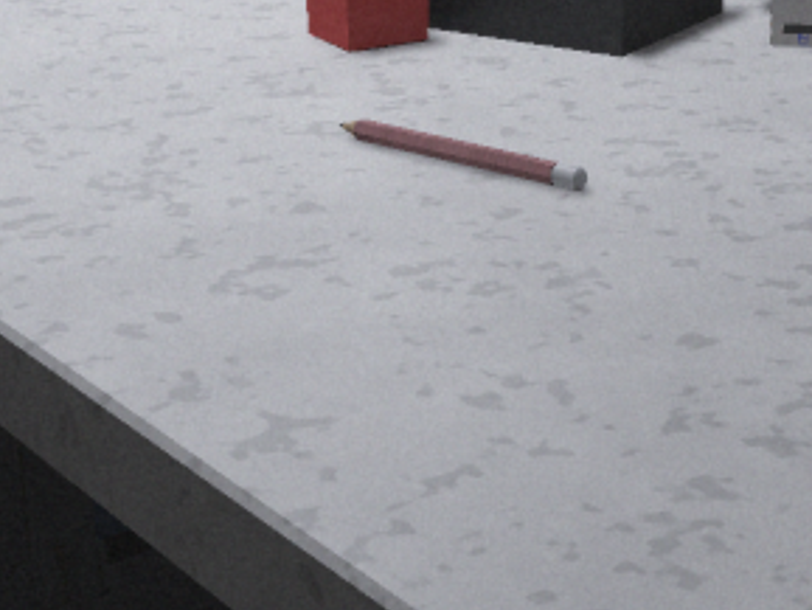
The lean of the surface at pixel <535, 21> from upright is 0 degrees.
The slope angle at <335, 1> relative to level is 90 degrees.
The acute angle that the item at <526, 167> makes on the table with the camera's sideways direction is 41 degrees.
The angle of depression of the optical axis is 22 degrees.
